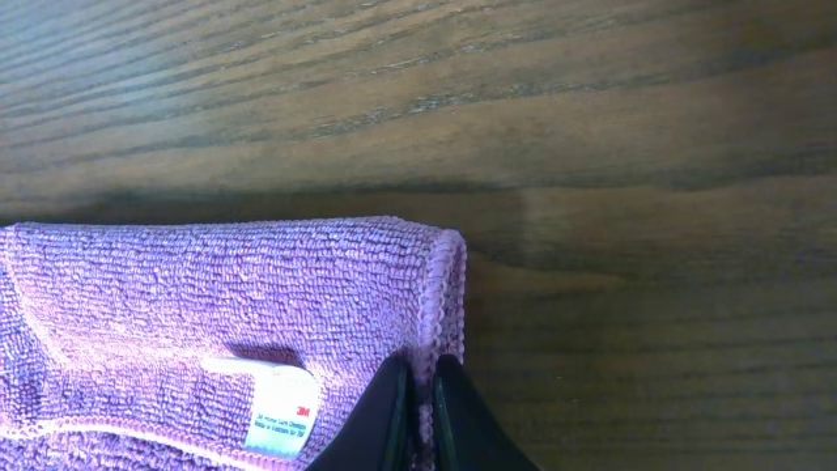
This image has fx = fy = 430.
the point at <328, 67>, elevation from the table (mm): 0
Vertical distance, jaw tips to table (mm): 16
